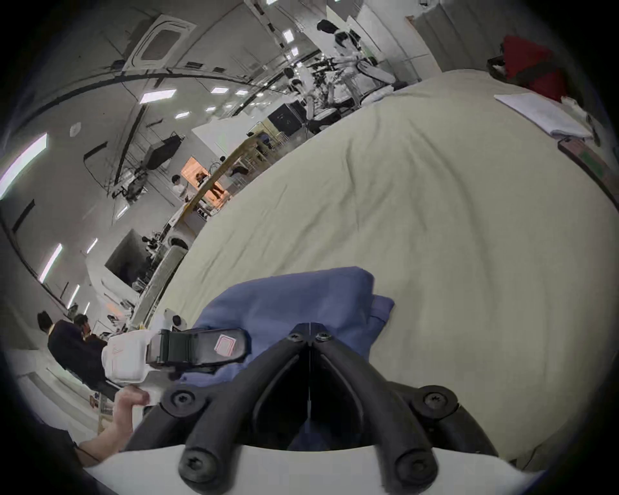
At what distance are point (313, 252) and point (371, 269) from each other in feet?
0.281

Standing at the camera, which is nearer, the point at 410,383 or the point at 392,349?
the point at 410,383

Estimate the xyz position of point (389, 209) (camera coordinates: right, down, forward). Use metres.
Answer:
(0.092, -0.044, 0.195)

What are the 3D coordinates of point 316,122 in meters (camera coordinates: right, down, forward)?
(0.130, -2.402, 2.993)

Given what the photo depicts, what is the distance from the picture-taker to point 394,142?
11.24 inches

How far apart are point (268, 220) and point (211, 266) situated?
238 mm

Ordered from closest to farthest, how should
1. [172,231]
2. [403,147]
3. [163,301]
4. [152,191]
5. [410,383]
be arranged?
1. [410,383]
2. [403,147]
3. [163,301]
4. [172,231]
5. [152,191]

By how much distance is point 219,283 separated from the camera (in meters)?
0.362

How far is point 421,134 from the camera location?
247 millimetres

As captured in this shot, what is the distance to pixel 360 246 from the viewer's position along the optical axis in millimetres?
190

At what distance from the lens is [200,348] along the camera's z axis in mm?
138

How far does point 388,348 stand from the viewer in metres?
0.111

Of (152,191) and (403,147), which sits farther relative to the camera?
(152,191)

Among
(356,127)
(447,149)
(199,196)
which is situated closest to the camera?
(447,149)

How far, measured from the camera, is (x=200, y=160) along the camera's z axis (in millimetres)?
5957

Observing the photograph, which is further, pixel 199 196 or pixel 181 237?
pixel 181 237

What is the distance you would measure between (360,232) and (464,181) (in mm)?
138

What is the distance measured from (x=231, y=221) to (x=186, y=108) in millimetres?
8766

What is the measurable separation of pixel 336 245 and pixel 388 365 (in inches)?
5.58

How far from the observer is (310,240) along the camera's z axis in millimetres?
252

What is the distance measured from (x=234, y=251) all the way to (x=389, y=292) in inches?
15.09

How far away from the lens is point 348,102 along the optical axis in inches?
134.45

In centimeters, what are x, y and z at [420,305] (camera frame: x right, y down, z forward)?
(8.3, 4.3, 11.6)
